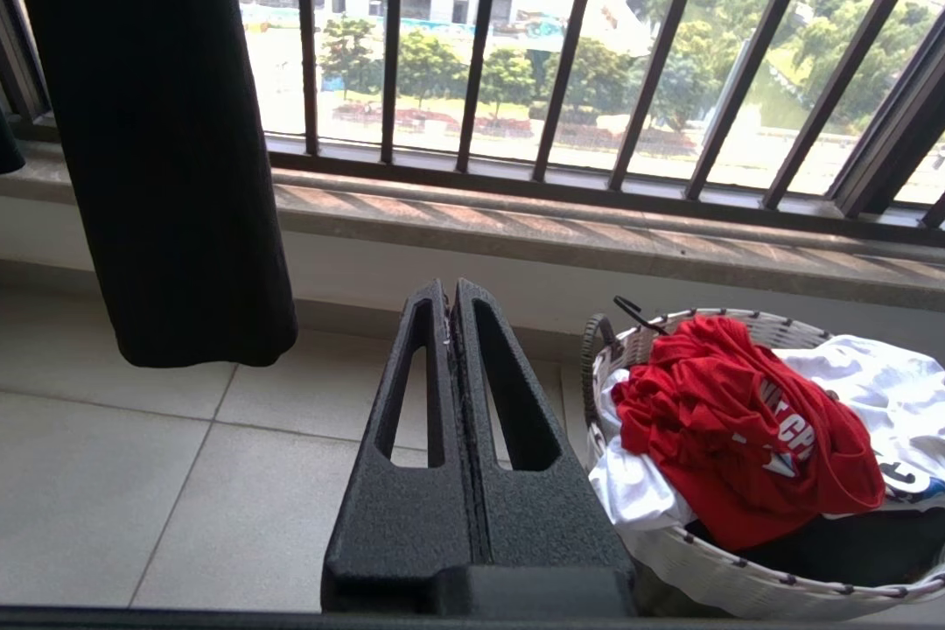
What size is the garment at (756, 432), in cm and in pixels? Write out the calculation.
True span ≈ 16.4 cm
Edge pixels: (688, 500), (809, 381)
Span in pixels = √((809 − 688)² + (500 − 381)²) = 170 px
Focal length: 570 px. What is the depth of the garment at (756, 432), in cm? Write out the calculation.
Depth = focal length × true span / span in pixels = 570 × 16.4 / 170 = 55.0 cm
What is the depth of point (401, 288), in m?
1.095
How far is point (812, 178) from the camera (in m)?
0.987
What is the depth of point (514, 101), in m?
0.965
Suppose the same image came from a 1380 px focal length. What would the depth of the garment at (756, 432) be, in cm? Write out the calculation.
Depth = focal length × true span / span in pixels = 1380 × 16.4 / 170 = 133.1 cm
